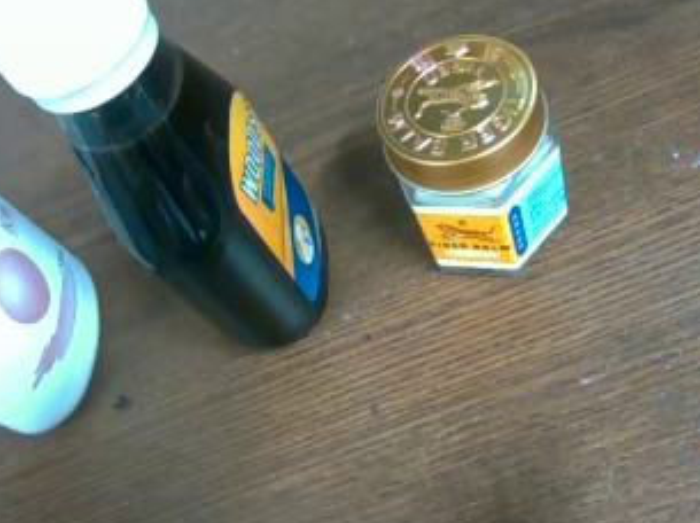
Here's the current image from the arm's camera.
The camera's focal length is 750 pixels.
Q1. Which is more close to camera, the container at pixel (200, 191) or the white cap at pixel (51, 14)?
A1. The white cap, I think.

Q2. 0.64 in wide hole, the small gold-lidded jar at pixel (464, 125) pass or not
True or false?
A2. false

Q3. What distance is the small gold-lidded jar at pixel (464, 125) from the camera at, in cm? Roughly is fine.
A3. 17 cm from the camera.

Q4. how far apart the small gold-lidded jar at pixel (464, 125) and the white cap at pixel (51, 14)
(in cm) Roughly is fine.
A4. ~8 cm

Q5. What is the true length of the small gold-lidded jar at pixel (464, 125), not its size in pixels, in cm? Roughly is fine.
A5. close to 6 cm

